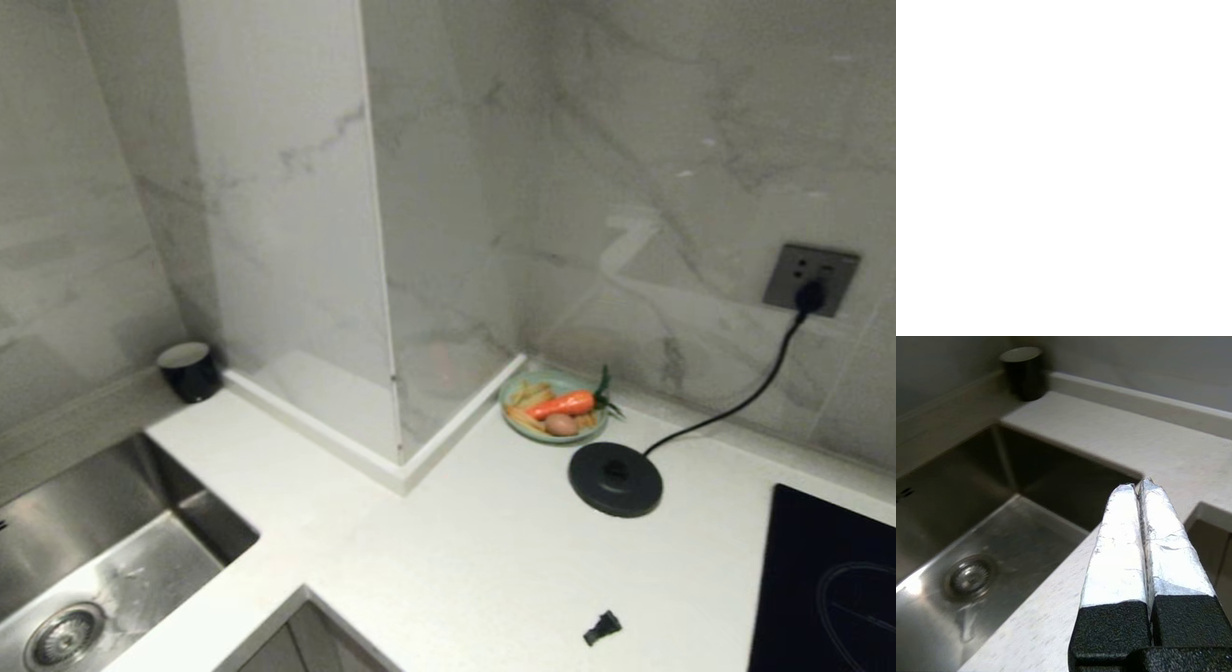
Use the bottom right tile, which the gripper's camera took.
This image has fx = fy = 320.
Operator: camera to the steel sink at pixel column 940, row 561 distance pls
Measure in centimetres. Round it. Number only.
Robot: 72
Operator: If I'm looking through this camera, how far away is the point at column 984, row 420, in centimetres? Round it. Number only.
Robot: 70
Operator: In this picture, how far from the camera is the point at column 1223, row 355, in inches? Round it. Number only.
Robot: 19
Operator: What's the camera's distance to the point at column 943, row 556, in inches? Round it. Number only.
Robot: 29
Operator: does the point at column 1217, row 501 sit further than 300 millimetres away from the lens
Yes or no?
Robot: Yes.
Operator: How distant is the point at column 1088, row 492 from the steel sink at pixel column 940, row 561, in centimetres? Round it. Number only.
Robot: 35
